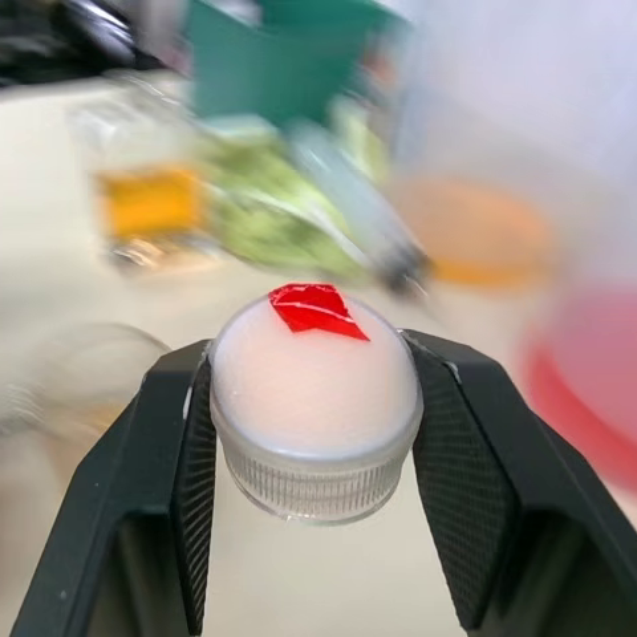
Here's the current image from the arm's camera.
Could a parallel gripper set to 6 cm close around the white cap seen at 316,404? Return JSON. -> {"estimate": true}
